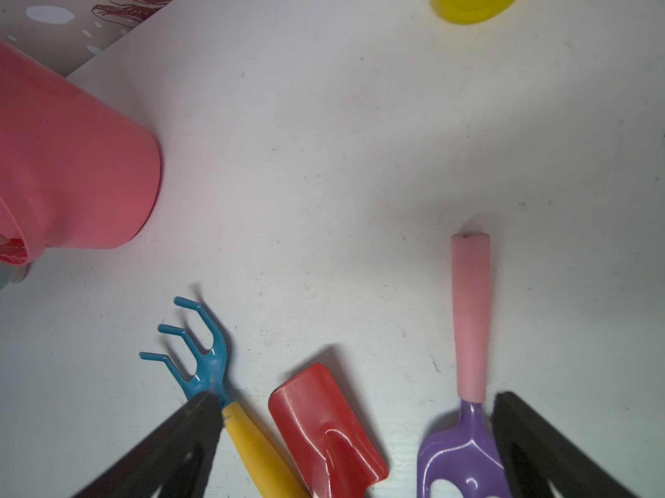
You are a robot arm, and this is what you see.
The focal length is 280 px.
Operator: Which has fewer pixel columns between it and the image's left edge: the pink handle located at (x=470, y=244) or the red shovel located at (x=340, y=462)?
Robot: The red shovel
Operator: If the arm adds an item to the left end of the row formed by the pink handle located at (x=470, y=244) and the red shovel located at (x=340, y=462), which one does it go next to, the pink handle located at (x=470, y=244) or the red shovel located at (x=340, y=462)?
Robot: The red shovel
